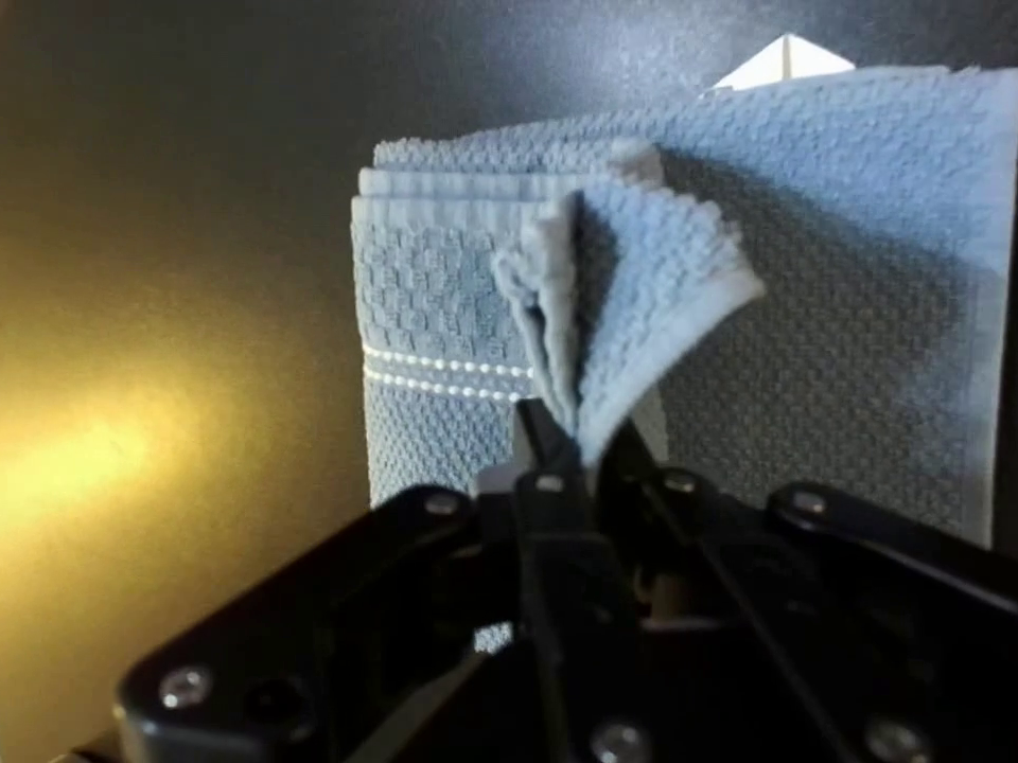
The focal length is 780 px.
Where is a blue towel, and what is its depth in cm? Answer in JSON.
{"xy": [825, 181], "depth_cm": 20.6}
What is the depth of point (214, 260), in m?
0.379
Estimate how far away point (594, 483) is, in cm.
15.2
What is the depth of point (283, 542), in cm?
39.4
